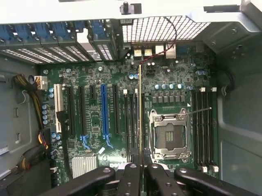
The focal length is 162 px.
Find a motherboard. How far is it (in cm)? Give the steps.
Position in the image: (94, 163)
Endpoints: (43, 119), (216, 110)
Span in pixels = √((216 - 43)² + (119 - 110)²) = 173 px
Actual span ≈ 31.8 cm
Distance from the camera = focal length × actual span / span in pixels = 162 × 31.8 / 173 = 29.8 cm
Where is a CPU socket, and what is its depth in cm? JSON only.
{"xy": [168, 134], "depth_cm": 29.7}
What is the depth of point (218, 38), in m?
0.22
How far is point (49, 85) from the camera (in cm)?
29.5
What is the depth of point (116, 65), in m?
0.30
